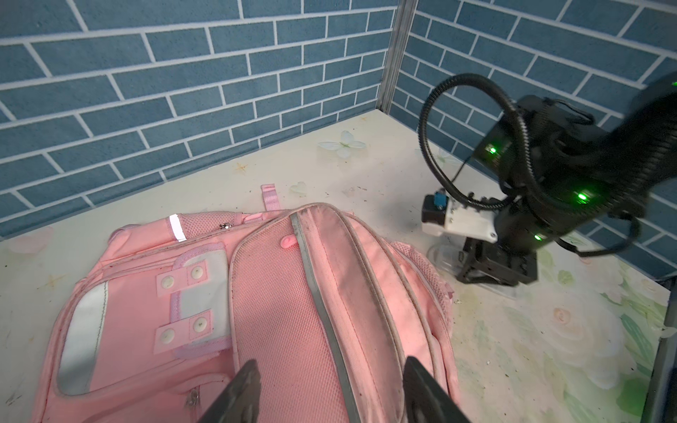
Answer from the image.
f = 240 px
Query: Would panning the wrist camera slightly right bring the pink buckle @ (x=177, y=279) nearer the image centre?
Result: no
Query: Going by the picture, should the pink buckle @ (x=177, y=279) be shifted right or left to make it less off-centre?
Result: right
